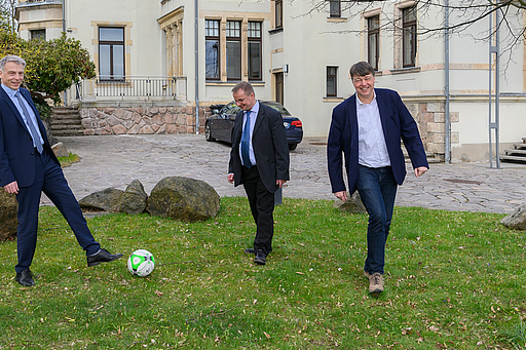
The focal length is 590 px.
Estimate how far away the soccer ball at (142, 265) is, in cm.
535.9
